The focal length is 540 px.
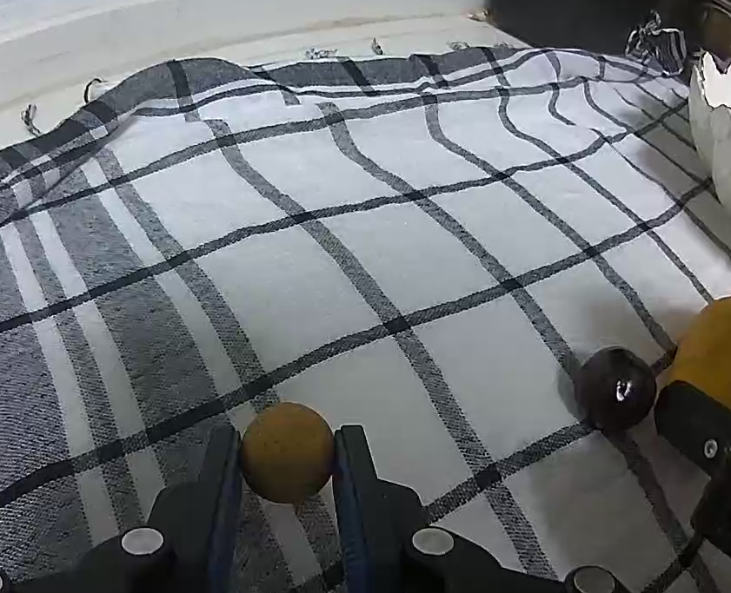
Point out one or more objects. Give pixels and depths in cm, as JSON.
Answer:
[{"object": "small round yellow-orange fruit", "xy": [286, 451], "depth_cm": 10.6}, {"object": "checked cloth", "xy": [258, 238], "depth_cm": 20.5}]

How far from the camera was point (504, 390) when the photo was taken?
0.575 ft

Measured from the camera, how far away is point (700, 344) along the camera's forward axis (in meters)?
0.168

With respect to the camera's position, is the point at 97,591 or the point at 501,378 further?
the point at 501,378

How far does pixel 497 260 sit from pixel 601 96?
225 mm

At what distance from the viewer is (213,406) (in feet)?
0.506

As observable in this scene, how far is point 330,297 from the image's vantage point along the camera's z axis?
0.624 ft

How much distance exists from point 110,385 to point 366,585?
0.383 feet

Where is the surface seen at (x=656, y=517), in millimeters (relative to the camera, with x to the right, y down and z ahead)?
(101, 72, 150)

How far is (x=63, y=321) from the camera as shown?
0.164 meters

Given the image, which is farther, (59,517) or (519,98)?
(519,98)

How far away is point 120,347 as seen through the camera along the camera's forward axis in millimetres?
162

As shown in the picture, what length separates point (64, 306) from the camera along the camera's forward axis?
168 mm

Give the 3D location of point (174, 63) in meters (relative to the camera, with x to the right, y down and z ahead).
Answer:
(-0.100, -0.128, 0.257)

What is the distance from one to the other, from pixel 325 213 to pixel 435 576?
0.171m

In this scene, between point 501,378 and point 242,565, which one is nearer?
point 242,565

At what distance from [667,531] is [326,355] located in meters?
0.133

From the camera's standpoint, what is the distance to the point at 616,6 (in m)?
0.387
